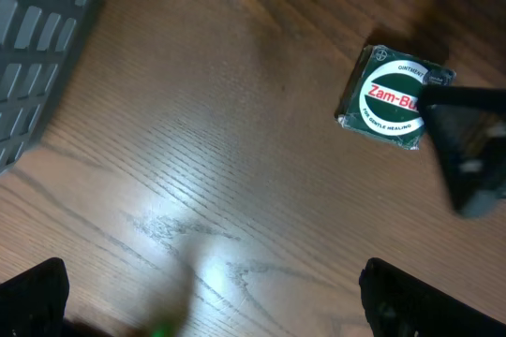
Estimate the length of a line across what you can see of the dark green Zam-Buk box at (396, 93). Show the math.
Actual span ≈ 6.4 cm
Edge pixels: (380, 140), (410, 55)
Apparent span = √((410 − 380)² + (140 − 55)²) = 90 px
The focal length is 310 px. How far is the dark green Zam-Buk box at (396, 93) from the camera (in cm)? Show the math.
Distance from the camera = focal length × actual span ÷ apparent span = 310 × 6.4 ÷ 90 = 22.0 cm
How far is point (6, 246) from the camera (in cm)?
34.9
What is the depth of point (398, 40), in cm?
24.0
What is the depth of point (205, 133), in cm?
28.1
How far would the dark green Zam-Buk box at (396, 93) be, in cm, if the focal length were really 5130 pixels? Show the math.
Distance from the camera = focal length × actual span ÷ apparent span = 5130 × 6.4 ÷ 90 = 364.8 cm
